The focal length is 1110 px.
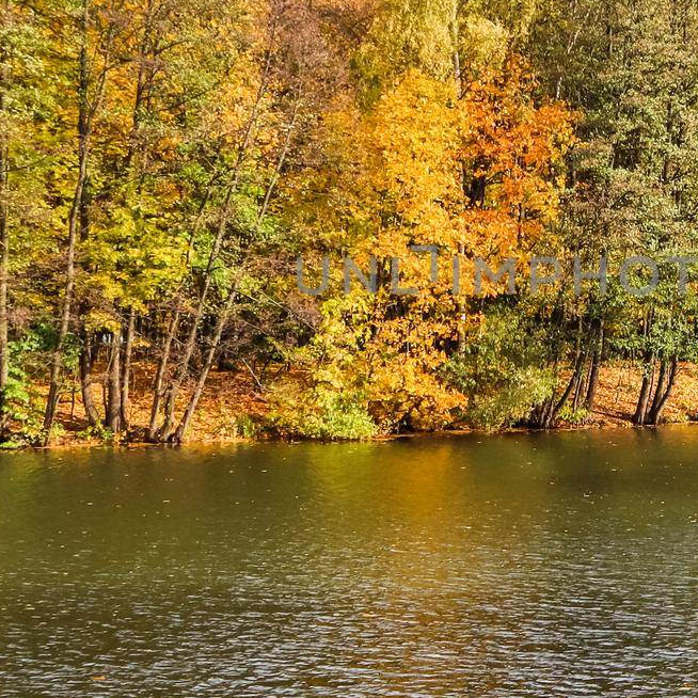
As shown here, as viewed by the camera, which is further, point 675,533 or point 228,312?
point 228,312

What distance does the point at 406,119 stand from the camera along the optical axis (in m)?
26.7

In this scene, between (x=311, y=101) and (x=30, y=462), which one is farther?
(x=311, y=101)

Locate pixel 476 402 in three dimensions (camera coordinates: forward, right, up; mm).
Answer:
(27241, 3173, -1312)

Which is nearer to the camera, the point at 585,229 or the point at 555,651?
the point at 555,651

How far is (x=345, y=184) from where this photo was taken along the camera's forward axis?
2733cm

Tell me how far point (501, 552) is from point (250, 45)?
1586 centimetres

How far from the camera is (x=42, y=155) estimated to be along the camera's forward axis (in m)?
24.8

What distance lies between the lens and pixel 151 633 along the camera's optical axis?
10209mm

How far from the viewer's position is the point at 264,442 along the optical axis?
83.0ft

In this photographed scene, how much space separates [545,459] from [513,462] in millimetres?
936

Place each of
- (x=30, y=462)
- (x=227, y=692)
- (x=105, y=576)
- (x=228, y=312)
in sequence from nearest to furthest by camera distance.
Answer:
(x=227, y=692) < (x=105, y=576) < (x=30, y=462) < (x=228, y=312)

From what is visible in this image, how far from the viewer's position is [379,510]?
1607cm

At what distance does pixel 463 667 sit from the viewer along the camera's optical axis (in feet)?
29.2

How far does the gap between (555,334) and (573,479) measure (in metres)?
10.5

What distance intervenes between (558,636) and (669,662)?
112 centimetres

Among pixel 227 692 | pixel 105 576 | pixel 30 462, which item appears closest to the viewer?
pixel 227 692

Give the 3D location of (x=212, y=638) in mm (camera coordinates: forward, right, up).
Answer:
(9997, -1107, -2454)

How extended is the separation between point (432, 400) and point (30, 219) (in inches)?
386

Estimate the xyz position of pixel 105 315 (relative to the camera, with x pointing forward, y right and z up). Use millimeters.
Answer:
(24649, -5031, 768)

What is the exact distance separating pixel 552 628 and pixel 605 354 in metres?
21.1

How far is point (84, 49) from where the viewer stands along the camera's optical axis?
2447 centimetres

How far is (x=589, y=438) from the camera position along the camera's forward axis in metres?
26.7
